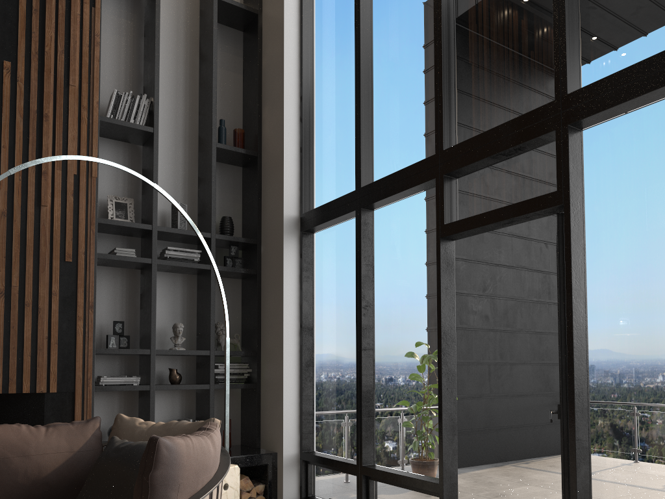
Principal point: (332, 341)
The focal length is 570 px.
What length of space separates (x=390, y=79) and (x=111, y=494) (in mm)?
3339

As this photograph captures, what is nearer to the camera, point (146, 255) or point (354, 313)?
point (354, 313)

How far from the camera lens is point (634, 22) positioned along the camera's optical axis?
2.64 meters

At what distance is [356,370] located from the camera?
13.8ft

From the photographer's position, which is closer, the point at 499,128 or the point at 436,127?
the point at 499,128

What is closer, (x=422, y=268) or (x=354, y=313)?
(x=422, y=268)

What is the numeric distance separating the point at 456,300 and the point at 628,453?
171 inches

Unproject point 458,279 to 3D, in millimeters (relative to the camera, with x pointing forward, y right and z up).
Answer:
(6866, 1526, 753)

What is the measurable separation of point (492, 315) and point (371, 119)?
3608 mm

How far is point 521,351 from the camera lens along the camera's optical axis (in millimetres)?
7454

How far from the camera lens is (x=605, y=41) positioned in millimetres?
2762

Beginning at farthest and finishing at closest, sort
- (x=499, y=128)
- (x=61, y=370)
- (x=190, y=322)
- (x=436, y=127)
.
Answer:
(x=190, y=322) → (x=61, y=370) → (x=436, y=127) → (x=499, y=128)

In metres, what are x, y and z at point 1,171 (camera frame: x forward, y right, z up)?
(3.95, -2.30, 1.18)

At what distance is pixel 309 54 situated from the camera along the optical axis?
5.06 metres

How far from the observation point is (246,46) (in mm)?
5516

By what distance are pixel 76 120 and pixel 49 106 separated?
201mm

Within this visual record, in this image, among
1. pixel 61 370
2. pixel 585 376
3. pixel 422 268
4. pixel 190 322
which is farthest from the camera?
pixel 190 322

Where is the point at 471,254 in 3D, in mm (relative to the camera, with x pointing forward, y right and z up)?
(7007, 1709, 1081)

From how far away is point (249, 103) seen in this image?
5420 millimetres

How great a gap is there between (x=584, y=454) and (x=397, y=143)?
8.11 ft

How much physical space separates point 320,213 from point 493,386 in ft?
11.9

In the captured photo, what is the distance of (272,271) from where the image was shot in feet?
16.5

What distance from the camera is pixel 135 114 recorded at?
4.69 meters
